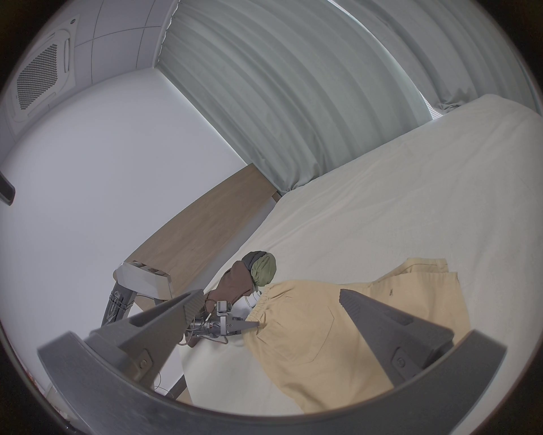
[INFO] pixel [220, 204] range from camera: 1.133 metres
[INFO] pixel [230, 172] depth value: 1.346 metres
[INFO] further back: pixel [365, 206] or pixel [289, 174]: pixel [289, 174]
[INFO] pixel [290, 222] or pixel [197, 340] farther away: pixel [290, 222]
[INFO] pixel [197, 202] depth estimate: 1.034 metres
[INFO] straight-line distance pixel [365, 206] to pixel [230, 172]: 1.218 metres
